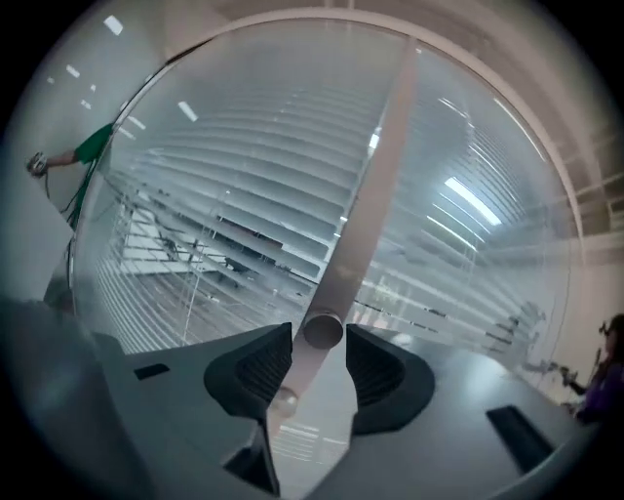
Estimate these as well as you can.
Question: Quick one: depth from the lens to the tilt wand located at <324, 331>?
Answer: 101 mm

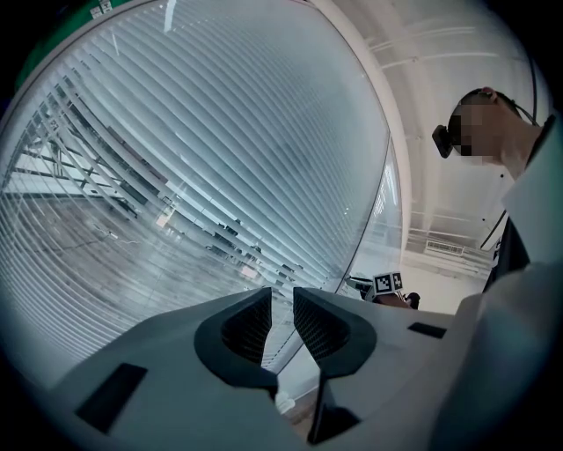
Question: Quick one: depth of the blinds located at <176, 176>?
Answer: 162 mm

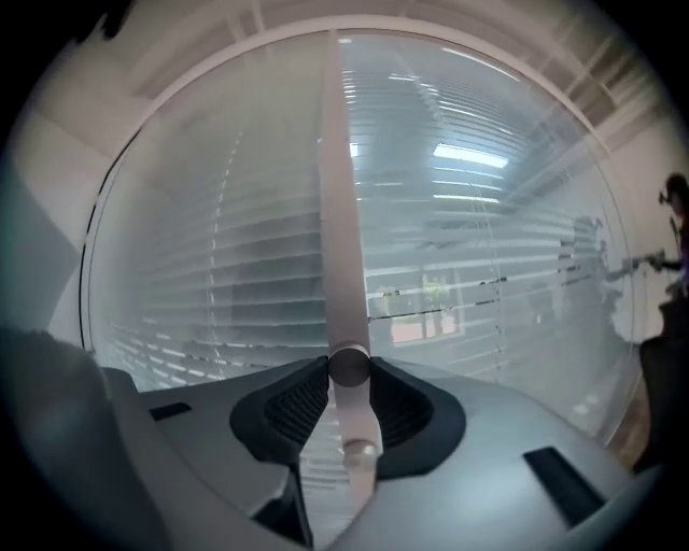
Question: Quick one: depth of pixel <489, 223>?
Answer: 167 mm

